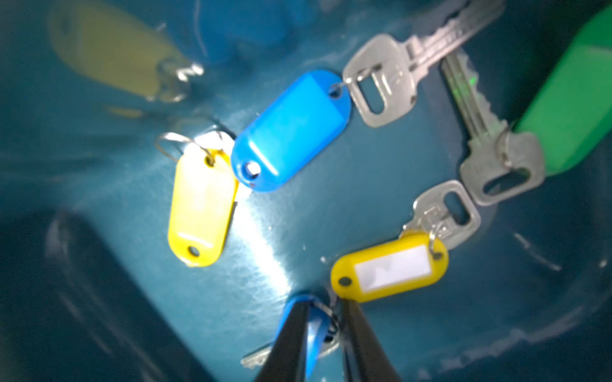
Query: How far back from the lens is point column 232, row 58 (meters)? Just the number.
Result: 0.074
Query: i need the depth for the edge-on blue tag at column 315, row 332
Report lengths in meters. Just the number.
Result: 0.086
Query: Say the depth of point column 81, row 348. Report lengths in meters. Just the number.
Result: 0.089
